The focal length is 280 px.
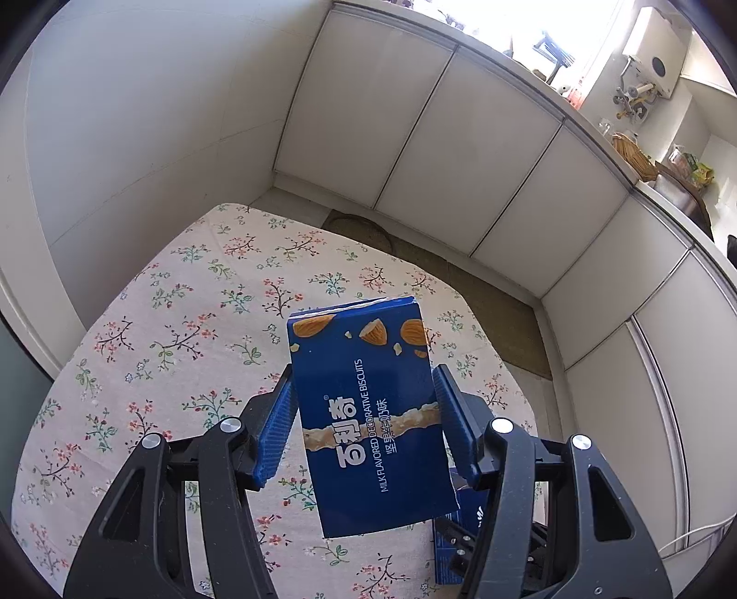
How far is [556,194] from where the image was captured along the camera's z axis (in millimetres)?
759

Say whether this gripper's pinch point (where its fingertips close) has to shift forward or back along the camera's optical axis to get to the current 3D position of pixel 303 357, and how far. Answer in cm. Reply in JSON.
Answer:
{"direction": "back", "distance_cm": 2.4}

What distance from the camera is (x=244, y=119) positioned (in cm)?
55.0

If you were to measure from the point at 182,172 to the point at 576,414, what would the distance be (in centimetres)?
121.3

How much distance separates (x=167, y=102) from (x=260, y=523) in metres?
0.570

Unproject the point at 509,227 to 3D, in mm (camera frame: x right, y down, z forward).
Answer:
(497, -259, 888)

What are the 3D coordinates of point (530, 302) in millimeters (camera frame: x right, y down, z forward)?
(705, 5, 1094)

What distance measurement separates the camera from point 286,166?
889 millimetres

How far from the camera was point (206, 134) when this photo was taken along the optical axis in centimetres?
44.3

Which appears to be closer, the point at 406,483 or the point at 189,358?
the point at 406,483

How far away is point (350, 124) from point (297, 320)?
0.847 meters

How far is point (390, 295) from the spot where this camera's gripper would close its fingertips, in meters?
0.280

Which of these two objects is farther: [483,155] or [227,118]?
[483,155]

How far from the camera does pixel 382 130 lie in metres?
0.755

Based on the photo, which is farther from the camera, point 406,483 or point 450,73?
point 450,73

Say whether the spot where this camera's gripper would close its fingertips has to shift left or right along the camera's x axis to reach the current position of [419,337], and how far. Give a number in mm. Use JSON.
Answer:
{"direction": "right", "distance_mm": 21}

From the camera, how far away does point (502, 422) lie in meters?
0.074

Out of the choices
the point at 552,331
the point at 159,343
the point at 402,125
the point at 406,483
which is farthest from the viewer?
the point at 552,331

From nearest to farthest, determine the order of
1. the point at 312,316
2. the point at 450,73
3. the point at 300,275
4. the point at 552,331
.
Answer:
the point at 312,316
the point at 300,275
the point at 450,73
the point at 552,331

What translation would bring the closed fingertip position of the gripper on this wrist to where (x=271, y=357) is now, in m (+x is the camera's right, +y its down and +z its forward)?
(-0.100, 0.023, 0.150)

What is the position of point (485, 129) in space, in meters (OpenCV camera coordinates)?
(0.352, -0.514, 0.685)

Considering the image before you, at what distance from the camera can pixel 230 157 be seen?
0.589m

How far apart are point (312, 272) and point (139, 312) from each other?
22.8 cm

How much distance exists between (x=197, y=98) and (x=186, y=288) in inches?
14.78

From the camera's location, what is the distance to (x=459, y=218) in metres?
0.911

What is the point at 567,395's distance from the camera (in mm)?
747

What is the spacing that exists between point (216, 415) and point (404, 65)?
89.9 centimetres
